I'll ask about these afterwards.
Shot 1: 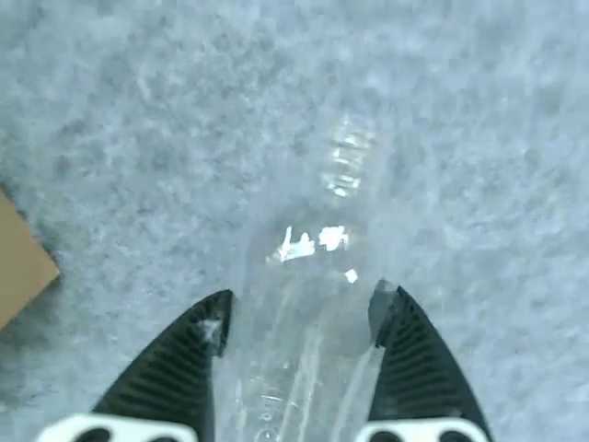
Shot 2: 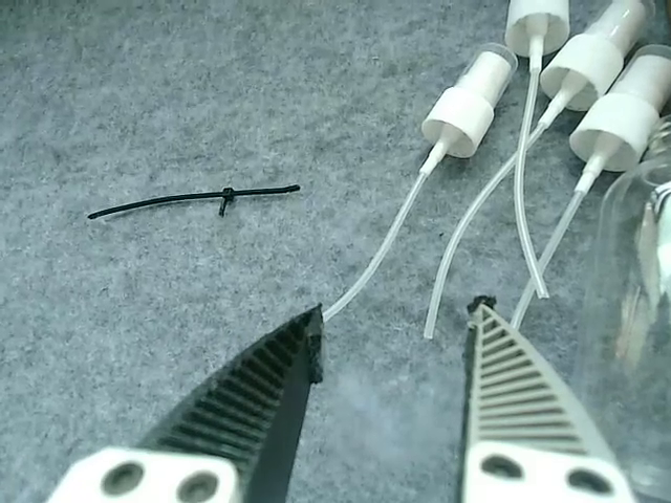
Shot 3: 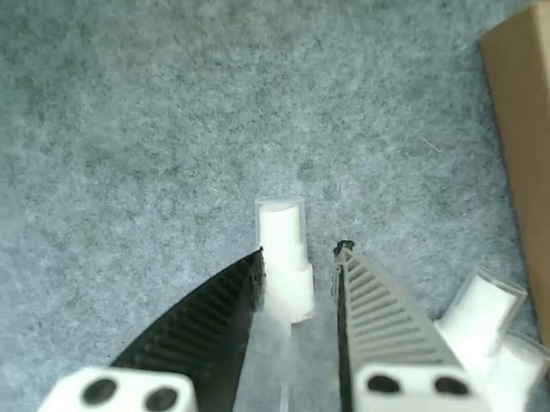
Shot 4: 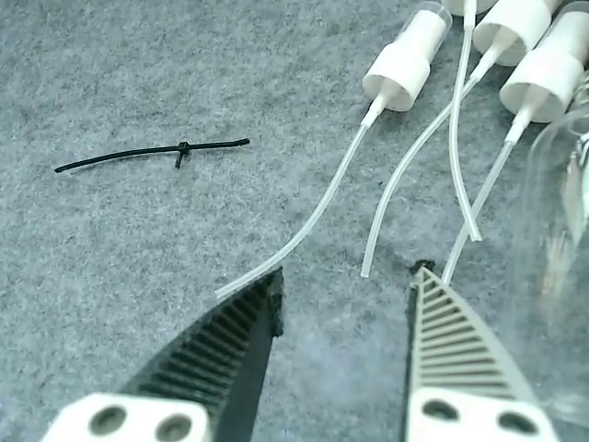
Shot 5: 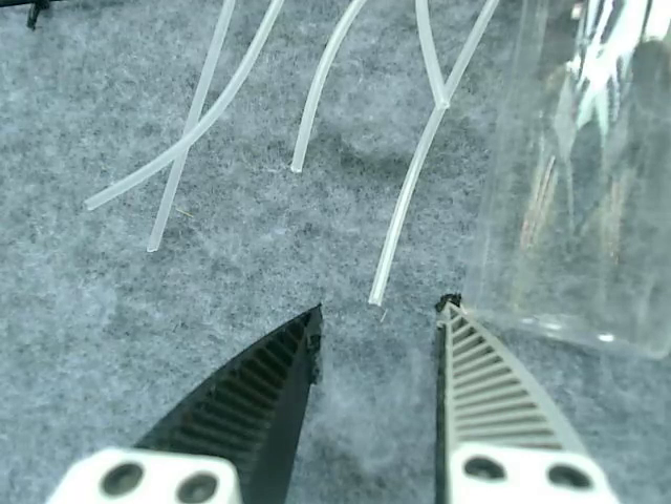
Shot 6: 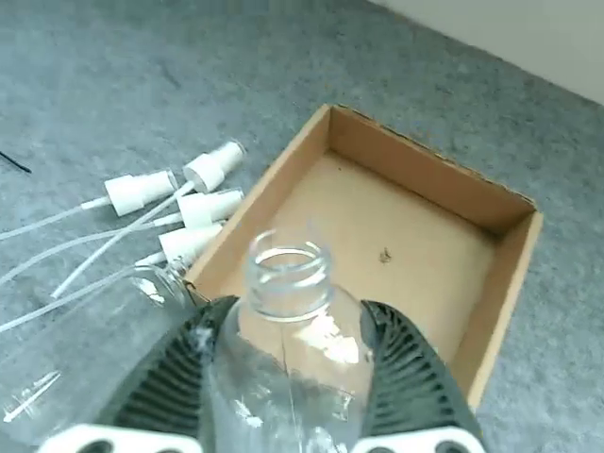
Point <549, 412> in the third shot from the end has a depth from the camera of 14.0 centimetres.
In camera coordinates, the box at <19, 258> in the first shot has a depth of 12.0 centimetres.
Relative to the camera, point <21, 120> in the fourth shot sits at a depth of 24.7 centimetres.
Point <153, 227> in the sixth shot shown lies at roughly 27.8 centimetres from the camera.
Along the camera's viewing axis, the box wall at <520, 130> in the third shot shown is 11.2 centimetres out.
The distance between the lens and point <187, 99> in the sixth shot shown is 33.2 centimetres.
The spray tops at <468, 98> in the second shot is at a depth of 17.7 centimetres.
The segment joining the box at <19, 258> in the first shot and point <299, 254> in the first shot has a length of 8.1 centimetres.
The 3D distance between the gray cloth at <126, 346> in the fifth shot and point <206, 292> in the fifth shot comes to 3.0 centimetres.
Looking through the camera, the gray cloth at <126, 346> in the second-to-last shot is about 14.6 centimetres away.
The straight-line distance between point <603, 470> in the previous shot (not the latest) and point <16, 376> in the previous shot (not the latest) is 17.5 centimetres.
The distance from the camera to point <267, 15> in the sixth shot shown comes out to 38.9 centimetres.
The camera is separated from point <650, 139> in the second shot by 15.5 centimetres.
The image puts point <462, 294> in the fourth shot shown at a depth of 15.6 centimetres.
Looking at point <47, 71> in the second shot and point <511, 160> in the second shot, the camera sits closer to point <511, 160> in the second shot.
